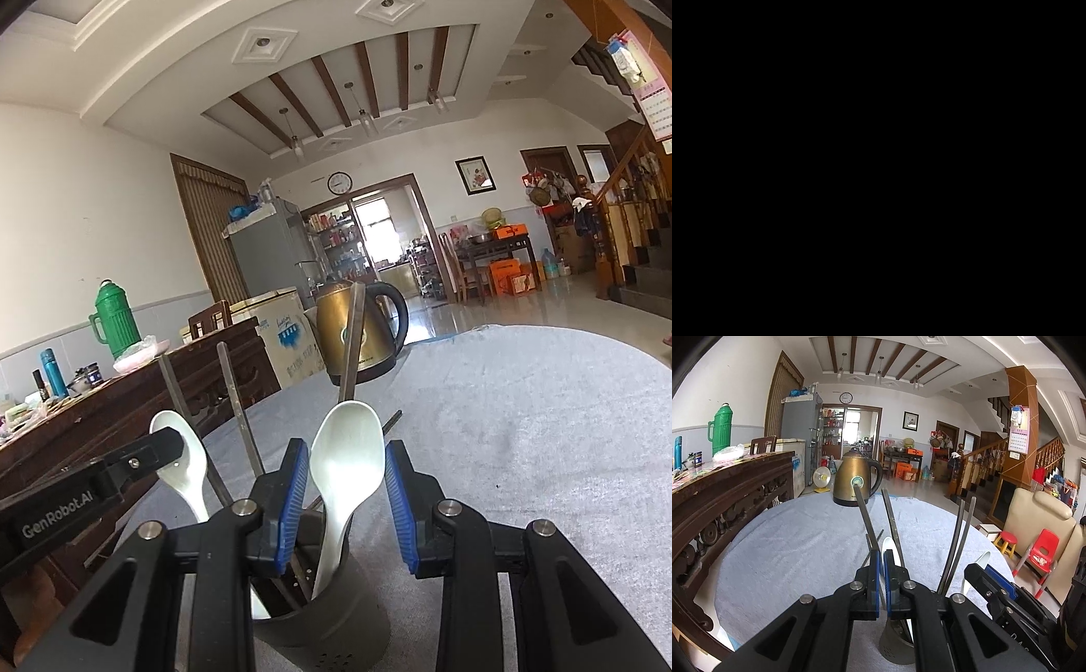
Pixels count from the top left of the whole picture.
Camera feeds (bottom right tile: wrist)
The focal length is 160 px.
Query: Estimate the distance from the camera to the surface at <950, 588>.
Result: 0.29 m
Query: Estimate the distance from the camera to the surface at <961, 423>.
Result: 4.31 m
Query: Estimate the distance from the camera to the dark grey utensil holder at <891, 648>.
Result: 0.13 m
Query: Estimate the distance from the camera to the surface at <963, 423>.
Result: 4.31 m
